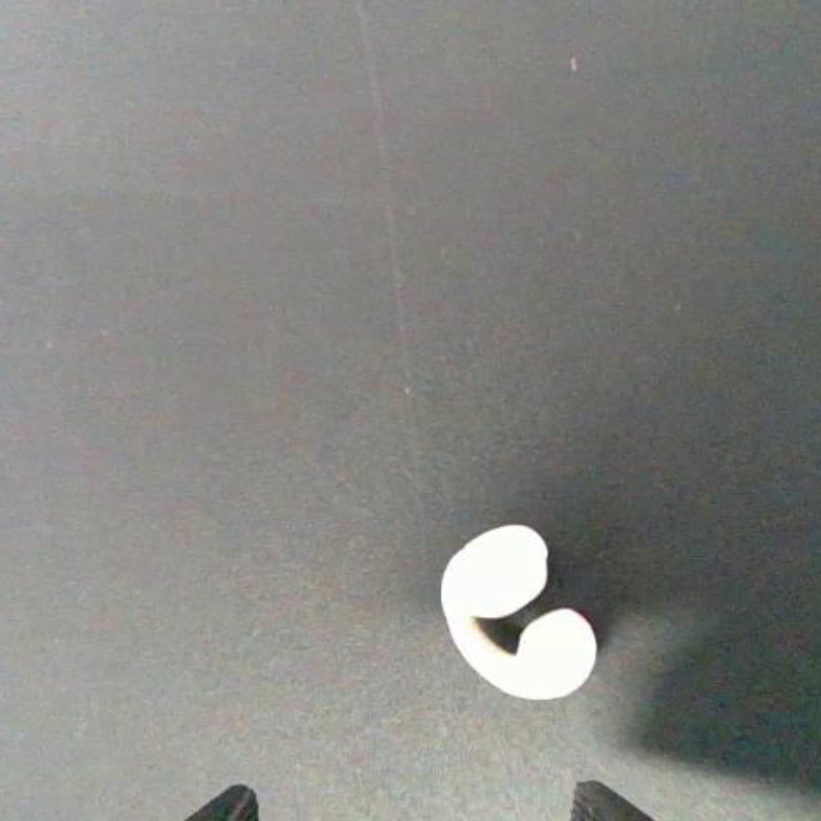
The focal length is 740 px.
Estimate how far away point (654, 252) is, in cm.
12.1
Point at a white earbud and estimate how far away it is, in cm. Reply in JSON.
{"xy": [496, 572], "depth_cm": 12.3}
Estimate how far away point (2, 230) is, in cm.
22.9
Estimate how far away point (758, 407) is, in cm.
11.1
